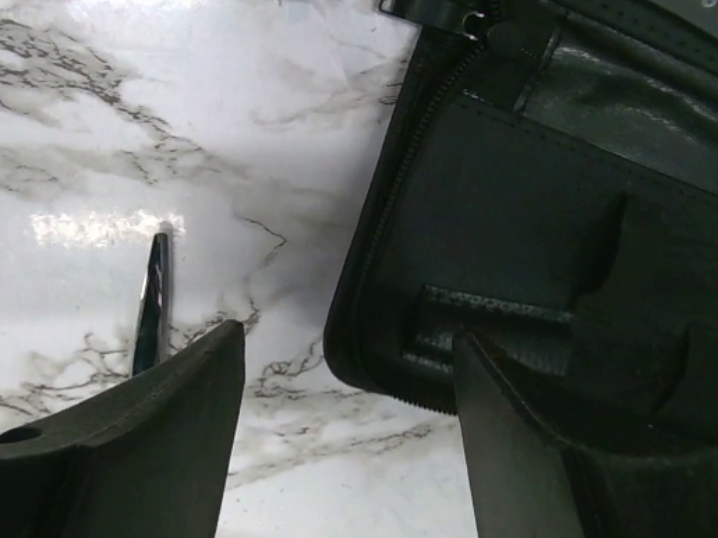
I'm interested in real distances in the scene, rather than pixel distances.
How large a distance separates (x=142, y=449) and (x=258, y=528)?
0.517ft

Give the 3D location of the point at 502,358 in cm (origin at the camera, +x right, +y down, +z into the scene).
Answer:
(2.9, 1.8, 11.1)

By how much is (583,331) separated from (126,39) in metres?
0.160

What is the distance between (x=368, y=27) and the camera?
0.486 ft

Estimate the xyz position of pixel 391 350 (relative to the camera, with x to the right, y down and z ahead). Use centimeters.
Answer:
(1.0, 2.5, 17.1)

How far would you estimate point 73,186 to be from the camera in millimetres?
155

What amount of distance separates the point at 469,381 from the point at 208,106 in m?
0.101

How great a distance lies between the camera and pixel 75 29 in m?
0.139

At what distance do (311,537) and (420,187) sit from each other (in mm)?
155

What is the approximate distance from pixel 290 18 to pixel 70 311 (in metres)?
0.110

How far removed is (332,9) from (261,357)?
0.111 metres

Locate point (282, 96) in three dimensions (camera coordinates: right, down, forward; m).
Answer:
(-0.021, -0.048, 0.153)

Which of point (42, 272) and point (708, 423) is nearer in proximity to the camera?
point (42, 272)

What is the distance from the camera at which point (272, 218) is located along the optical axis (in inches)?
6.57

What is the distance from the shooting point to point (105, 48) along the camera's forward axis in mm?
142

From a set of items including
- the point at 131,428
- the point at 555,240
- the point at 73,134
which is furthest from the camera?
the point at 555,240

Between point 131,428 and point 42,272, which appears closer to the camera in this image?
point 131,428

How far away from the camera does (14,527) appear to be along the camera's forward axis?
0.056m

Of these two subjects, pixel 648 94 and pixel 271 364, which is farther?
pixel 271 364

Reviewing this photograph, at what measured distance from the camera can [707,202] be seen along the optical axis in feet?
0.577

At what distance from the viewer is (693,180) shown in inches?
6.80

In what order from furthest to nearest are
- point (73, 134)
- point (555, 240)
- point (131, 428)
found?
point (555, 240)
point (73, 134)
point (131, 428)

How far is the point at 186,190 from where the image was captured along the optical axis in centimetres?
16.0
